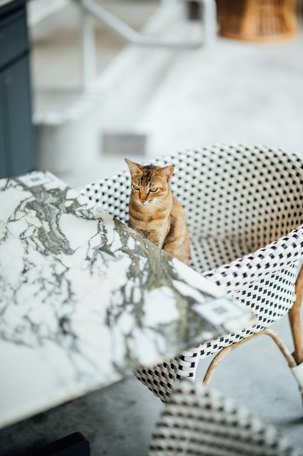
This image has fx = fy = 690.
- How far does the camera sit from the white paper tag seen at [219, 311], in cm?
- Around 136 centimetres
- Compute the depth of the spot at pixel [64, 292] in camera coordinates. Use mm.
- Around 1398 millimetres
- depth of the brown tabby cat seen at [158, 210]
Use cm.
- Around 166 centimetres
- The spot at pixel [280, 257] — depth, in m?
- Around 1.50 metres
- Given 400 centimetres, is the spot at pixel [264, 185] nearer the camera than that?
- Yes
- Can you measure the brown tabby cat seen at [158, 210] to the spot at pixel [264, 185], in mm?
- Around 395 millimetres
